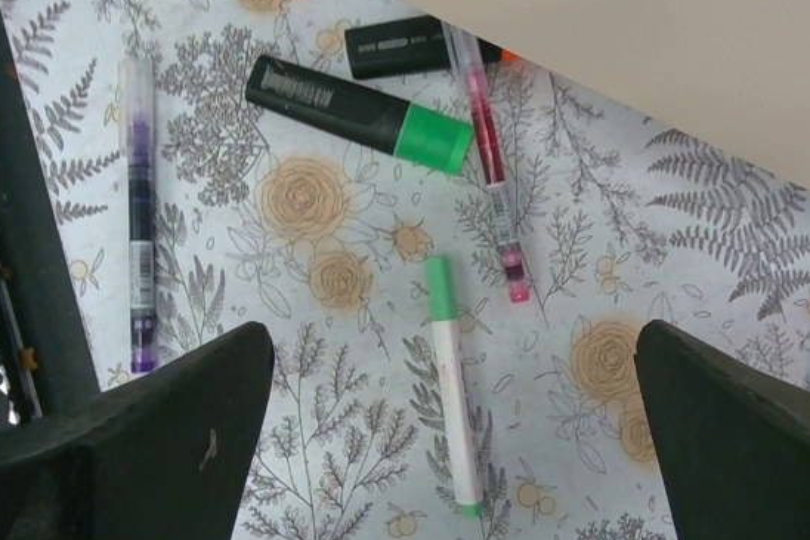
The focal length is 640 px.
Query: How far away from the viewer does the green cap @ 435,138 sit? Reply in plain English.
Result: Somewhere near 30 cm.
Query: teleop here, will the green cap @ 435,138 fit between the pads at 1 cm open?
Result: No
Query: Find the distance between the purple pen @ 135,68 and the green cap @ 435,138. Reply in plain English.
Result: They're about 14 cm apart.
